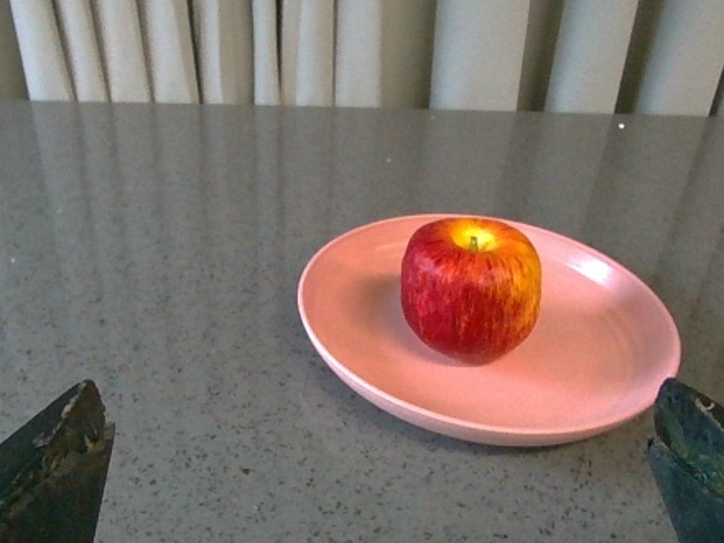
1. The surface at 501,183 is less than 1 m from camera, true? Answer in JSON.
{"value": true}
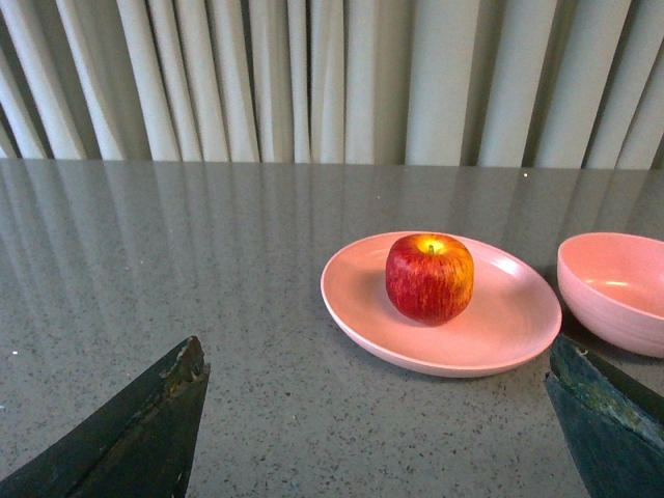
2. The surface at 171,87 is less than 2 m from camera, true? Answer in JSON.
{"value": true}
